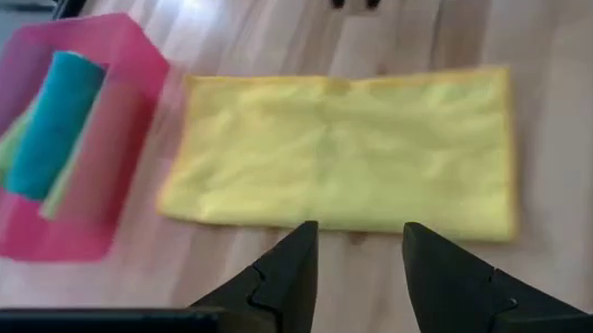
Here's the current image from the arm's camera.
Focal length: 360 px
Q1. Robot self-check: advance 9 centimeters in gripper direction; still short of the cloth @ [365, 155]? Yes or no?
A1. Yes

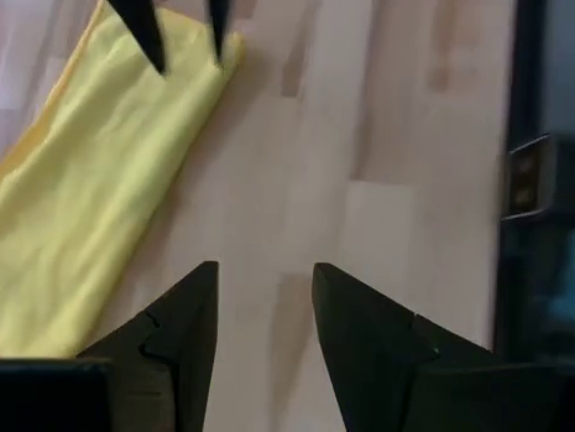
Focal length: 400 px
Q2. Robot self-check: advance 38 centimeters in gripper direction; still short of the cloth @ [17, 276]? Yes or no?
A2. No

